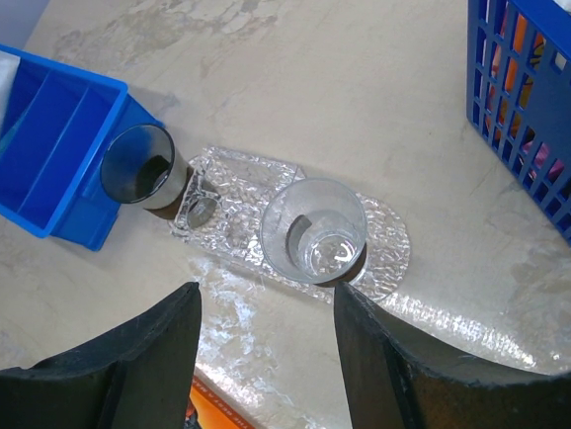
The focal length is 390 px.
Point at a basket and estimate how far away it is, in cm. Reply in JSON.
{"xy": [51, 98], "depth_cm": 53.5}
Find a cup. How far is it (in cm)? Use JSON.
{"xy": [144, 173], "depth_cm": 42.1}
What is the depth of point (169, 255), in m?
0.46
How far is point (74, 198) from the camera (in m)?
0.43
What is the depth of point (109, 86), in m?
0.45
